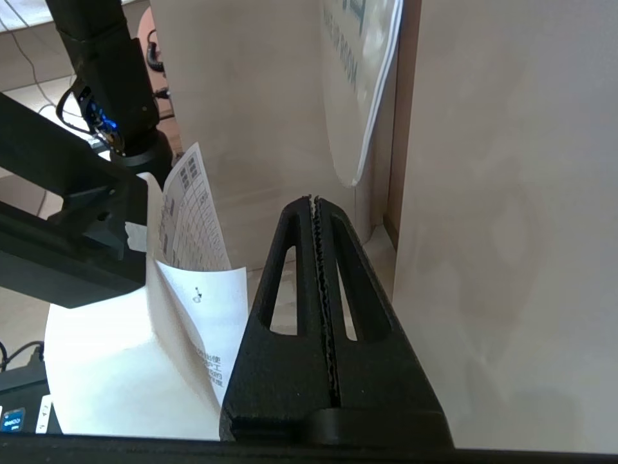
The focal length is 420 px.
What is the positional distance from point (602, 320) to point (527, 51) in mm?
234

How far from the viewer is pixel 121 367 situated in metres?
0.220

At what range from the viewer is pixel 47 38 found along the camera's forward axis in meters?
1.740

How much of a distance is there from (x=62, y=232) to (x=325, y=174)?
0.868 metres

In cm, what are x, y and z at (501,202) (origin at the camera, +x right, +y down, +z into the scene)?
(20.0, -3.1, 45.8)

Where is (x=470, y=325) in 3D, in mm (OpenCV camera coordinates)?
(224, 131, 610)

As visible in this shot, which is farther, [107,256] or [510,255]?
[510,255]

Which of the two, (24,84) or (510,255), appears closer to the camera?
(510,255)

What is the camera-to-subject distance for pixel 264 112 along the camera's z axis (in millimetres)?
871

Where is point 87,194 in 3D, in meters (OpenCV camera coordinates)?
(-0.142, -0.024, 0.252)

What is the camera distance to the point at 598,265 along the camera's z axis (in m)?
0.358

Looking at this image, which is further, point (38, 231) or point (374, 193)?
point (374, 193)

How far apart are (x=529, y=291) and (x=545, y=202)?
0.111 metres

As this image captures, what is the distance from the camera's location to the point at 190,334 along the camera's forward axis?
256mm

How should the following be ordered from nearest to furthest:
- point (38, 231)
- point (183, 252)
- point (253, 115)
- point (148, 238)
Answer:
point (38, 231) → point (148, 238) → point (183, 252) → point (253, 115)

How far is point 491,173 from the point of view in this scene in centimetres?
45.6

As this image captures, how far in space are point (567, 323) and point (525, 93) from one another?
0.218 metres

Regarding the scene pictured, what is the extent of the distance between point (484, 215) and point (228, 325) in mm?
358

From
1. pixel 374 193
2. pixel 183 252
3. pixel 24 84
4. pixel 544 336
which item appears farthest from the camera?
pixel 24 84

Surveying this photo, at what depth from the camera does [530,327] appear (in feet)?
1.558

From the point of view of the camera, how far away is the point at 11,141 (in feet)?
0.718

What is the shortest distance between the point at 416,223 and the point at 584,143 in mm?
356

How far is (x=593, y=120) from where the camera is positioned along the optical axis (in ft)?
1.053
